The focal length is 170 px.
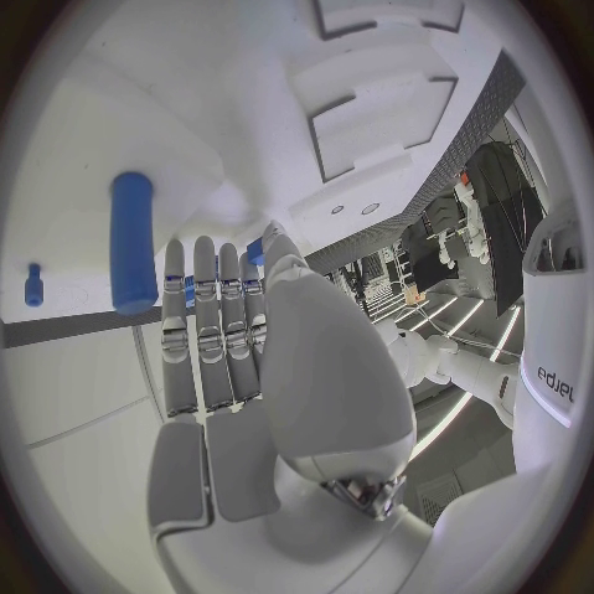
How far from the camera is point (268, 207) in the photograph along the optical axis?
12.1cm

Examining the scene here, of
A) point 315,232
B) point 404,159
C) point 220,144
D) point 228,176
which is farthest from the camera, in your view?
point 315,232

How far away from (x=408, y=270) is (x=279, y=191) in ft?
14.142

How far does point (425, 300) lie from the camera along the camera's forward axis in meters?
3.196

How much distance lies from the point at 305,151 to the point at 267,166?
0.023m

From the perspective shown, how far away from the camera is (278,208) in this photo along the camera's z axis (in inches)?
5.03

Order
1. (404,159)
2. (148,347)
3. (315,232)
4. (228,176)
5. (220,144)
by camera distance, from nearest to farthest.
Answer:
(220,144) → (228,176) → (404,159) → (315,232) → (148,347)

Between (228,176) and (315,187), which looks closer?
(228,176)

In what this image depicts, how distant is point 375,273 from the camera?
269.6cm

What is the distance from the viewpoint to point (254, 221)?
0.131m

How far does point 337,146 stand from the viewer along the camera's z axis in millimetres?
62

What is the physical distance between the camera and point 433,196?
0.216 meters

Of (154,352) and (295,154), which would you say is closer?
(295,154)

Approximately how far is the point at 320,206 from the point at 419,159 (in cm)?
10.4

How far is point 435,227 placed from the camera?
1.257 metres

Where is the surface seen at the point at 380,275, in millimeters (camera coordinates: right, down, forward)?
(1434, -288, 2674)

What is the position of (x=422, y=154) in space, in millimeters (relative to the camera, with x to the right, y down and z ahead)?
(113, -102, 104)

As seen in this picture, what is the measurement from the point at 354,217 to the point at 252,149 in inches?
5.76

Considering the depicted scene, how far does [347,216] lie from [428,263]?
309.0cm

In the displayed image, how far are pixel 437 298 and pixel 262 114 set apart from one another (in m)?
4.325

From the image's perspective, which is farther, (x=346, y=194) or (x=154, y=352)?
(x=154, y=352)

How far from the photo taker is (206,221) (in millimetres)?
104

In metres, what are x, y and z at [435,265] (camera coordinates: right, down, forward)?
(2.382, -0.421, 2.274)
